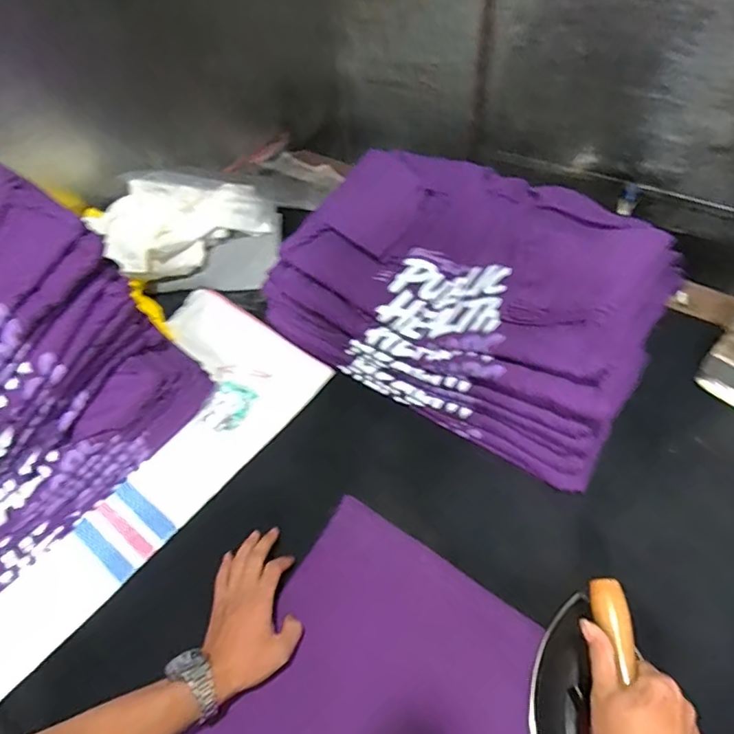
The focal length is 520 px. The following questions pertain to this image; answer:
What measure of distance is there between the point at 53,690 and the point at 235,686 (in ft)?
0.815

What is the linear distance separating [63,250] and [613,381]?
642 mm

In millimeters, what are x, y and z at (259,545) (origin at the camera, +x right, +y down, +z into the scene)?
(-131, 217, 633)

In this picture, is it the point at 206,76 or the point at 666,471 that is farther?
the point at 206,76

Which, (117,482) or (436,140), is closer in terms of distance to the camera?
(117,482)

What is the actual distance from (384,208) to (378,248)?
7.0 cm

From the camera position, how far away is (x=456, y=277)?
814 mm

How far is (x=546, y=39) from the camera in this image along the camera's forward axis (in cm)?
107.6

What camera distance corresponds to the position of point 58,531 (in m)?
0.688

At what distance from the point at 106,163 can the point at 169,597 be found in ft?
2.707

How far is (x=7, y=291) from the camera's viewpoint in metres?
0.559

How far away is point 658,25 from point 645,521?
913 mm

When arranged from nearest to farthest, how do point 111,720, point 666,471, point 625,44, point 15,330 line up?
point 111,720 < point 15,330 < point 666,471 < point 625,44

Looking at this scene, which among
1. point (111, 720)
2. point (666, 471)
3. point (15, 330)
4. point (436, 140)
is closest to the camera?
point (111, 720)

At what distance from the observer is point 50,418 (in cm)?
63.3

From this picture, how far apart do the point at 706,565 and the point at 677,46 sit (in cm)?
94.2

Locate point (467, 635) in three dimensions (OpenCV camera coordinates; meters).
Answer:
(0.109, 0.290, 0.562)

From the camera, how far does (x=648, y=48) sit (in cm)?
100.6

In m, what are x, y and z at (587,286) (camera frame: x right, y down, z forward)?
(0.284, -0.104, 0.668)

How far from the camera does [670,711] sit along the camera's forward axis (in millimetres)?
424

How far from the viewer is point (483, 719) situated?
52.4 centimetres

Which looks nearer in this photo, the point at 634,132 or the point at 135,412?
the point at 135,412

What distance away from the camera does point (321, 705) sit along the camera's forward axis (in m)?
0.546
